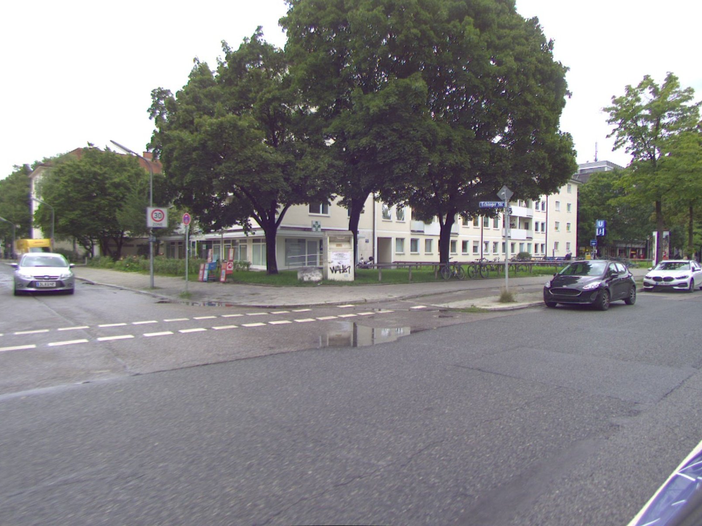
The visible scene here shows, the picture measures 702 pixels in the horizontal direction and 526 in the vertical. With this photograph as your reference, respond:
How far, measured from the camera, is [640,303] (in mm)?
14091

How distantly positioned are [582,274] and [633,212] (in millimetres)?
69697

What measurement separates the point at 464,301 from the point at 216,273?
15.4 meters

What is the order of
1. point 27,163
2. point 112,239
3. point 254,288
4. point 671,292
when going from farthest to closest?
point 27,163 → point 112,239 → point 671,292 → point 254,288

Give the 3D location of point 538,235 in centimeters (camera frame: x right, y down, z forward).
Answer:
(2572, -360, 6044)

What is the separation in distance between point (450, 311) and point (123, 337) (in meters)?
8.27

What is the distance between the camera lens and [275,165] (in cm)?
1857

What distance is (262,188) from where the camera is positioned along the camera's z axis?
16.6 metres

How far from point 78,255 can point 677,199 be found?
69.0 m

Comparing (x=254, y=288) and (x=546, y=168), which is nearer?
(x=254, y=288)

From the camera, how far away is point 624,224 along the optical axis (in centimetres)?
7244

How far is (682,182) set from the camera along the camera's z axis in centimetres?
2421

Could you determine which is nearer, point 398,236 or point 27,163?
point 398,236

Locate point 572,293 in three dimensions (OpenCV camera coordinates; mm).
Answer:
(6478, 852, 12903)

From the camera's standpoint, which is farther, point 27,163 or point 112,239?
point 27,163

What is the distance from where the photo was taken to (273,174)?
16.7 meters

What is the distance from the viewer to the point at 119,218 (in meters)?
38.0

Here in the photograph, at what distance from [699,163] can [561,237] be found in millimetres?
43953

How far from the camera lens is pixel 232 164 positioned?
53.0 feet

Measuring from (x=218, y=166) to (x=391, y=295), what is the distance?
7825 millimetres

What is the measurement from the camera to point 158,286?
19.0m

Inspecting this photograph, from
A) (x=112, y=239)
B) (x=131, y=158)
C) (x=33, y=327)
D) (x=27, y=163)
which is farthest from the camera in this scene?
(x=27, y=163)

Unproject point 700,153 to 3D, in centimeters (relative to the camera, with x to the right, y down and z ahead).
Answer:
(1869, -567, 2373)
